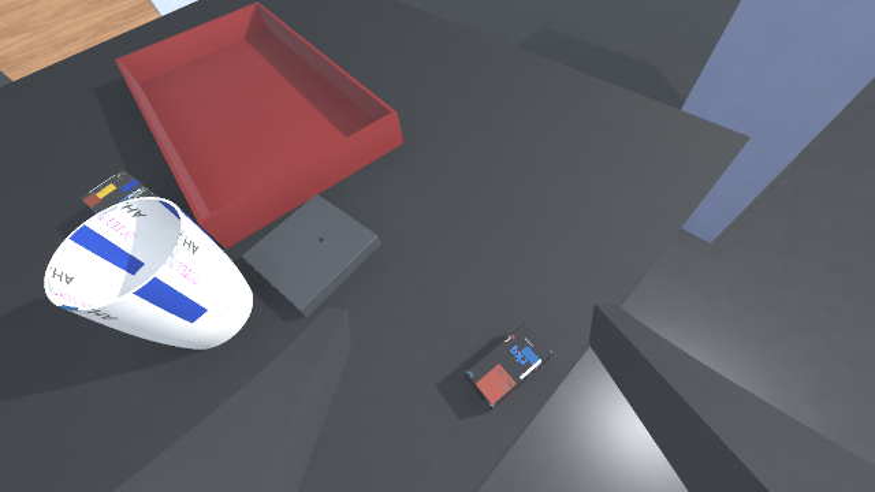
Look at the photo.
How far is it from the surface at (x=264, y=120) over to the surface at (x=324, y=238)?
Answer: Approximately 21.4 centimeters.
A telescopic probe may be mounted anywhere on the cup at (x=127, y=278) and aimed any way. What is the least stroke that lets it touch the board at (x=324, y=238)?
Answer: Approximately 1.0 centimeters.
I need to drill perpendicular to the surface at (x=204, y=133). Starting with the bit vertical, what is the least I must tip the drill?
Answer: Approximately 0 degrees.
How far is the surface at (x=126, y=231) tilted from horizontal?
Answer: Approximately 89 degrees.
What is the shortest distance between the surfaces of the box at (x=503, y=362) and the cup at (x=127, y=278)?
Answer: Approximately 17.8 centimeters.
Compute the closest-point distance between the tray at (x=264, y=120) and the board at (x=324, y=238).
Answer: Approximately 1.2 centimeters.
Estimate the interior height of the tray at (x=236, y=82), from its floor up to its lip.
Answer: Approximately 3.5 centimeters.
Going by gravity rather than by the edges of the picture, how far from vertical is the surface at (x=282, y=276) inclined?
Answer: Approximately 90 degrees.
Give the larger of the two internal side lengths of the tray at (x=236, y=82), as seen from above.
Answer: Approximately 35.7 centimeters.
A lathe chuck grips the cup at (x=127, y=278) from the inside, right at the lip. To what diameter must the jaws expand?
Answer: Approximately 7.8 centimeters.
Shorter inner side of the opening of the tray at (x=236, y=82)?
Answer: Approximately 19.8 centimeters.
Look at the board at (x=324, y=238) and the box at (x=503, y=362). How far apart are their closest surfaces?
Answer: Approximately 12.8 centimeters.
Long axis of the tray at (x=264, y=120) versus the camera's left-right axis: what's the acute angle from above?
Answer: Approximately 52 degrees.
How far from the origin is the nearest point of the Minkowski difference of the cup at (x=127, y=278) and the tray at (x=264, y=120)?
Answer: Approximately 2.5 centimeters.
